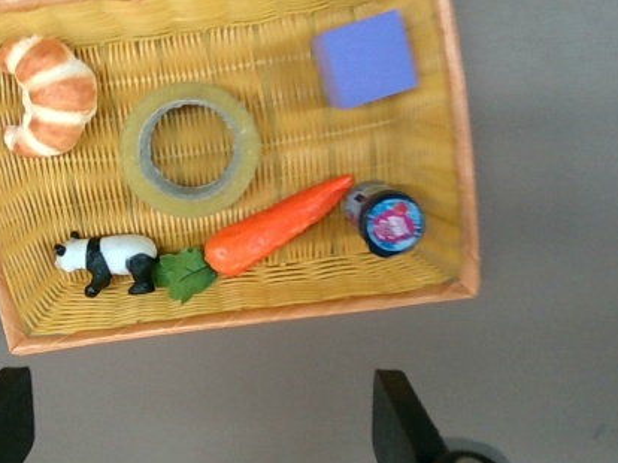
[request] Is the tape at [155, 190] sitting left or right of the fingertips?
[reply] Left.
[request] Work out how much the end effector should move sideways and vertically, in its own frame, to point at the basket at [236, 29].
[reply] Right: 0.7 centimeters; up: 16.7 centimeters.
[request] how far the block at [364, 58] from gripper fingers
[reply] 33.3 centimeters.
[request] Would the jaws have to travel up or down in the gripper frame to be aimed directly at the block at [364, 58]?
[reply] Up.
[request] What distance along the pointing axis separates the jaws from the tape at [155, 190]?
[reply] 31.1 centimeters.
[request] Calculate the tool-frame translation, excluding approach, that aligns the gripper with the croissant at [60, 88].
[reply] Left: 13.1 centimeters; up: 11.2 centimeters.
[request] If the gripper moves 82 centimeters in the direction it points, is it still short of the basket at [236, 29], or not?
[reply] No.
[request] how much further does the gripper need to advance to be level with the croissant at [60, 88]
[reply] 30.2 centimeters.
